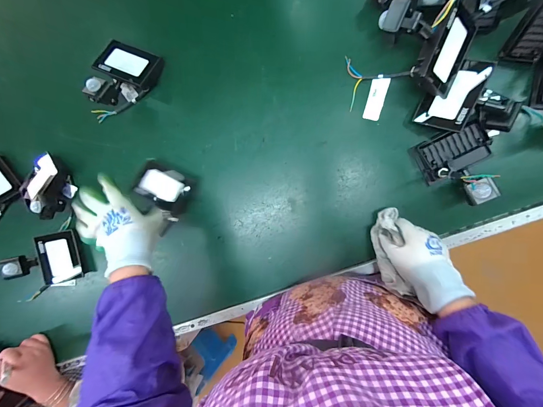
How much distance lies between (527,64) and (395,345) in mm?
478

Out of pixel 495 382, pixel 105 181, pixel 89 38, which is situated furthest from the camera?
pixel 89 38

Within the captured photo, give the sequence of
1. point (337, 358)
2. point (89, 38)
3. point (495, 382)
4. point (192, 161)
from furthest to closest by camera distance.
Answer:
point (89, 38), point (192, 161), point (495, 382), point (337, 358)

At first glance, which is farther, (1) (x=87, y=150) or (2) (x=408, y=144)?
(1) (x=87, y=150)

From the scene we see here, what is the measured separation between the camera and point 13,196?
0.585 meters

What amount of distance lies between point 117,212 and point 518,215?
25.42 inches

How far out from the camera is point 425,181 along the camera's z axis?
437mm

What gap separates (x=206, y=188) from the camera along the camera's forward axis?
20.29 inches

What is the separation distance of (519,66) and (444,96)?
0.452ft

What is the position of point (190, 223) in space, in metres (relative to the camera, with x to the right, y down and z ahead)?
(-0.167, 0.043, 0.526)

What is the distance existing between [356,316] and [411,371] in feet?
0.368

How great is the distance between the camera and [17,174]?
0.605 meters

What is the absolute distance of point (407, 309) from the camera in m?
0.362

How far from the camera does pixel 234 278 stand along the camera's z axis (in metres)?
0.522

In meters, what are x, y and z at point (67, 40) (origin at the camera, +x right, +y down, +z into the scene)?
(-0.634, -0.507, 0.816)

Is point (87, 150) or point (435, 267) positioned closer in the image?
point (435, 267)

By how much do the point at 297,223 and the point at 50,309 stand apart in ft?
2.153

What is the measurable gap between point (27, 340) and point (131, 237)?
513 mm

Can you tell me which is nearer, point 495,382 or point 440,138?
point 495,382

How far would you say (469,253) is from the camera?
4.806ft

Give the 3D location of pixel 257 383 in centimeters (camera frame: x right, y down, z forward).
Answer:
(-1.0, 13.8, 19.1)

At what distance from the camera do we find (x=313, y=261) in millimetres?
488

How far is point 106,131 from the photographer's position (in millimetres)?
538
